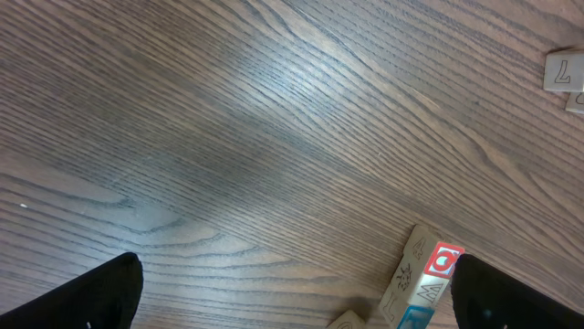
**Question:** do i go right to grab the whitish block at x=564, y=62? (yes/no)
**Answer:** yes

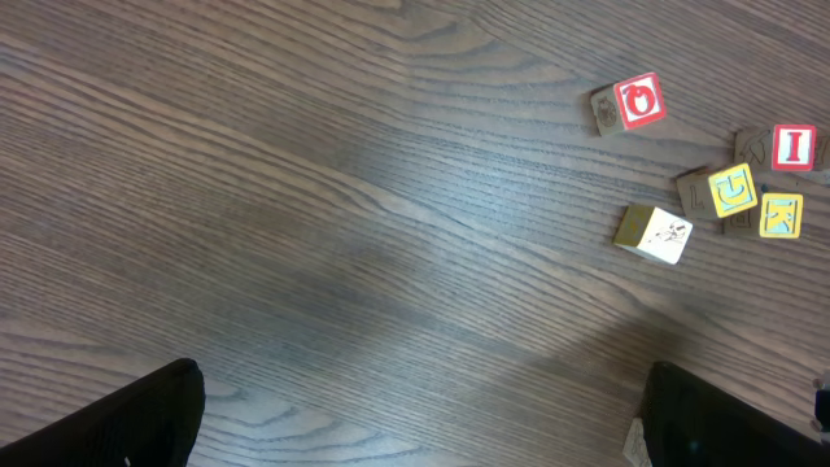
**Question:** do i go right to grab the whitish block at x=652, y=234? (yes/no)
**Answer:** yes

